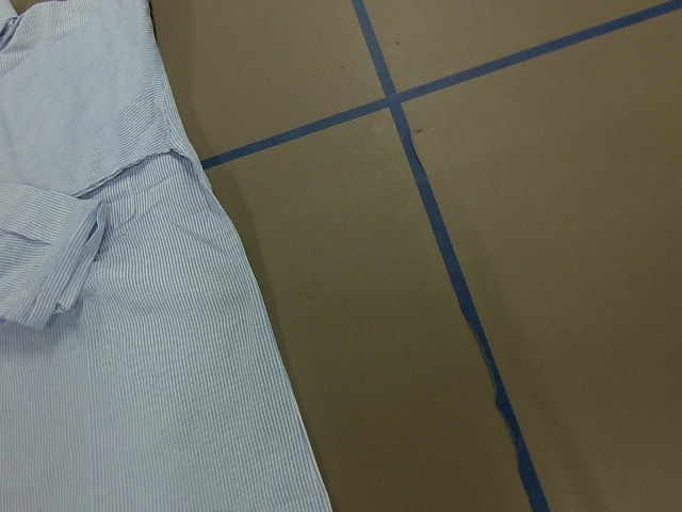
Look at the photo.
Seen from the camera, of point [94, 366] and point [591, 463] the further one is point [94, 366].
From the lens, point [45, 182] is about 18 inches away.
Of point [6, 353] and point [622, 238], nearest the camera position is point [622, 238].
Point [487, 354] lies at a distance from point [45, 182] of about 16 inches.
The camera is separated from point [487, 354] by 13 inches.
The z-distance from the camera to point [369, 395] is 13 inches.
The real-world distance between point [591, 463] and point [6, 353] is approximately 17 inches.
